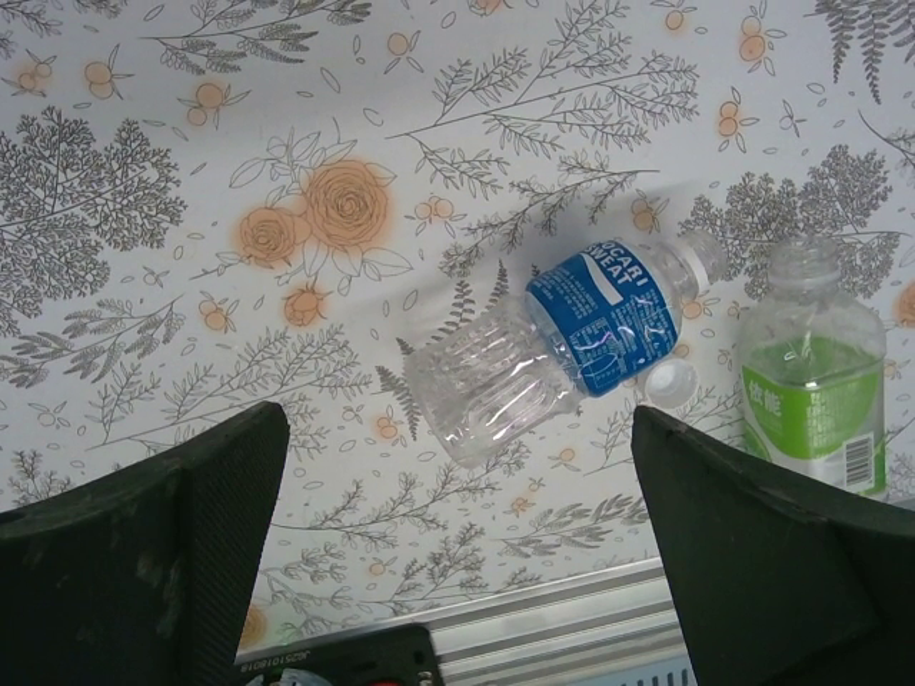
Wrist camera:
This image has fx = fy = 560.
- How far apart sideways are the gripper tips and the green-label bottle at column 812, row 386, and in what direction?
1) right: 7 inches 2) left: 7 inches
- 1
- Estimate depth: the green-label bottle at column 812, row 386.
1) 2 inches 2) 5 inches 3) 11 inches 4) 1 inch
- 3
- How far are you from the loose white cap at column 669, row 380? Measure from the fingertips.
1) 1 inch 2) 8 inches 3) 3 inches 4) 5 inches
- 2
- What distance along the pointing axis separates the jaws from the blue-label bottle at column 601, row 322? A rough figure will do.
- 3 inches
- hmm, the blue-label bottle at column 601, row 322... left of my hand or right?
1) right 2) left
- 1
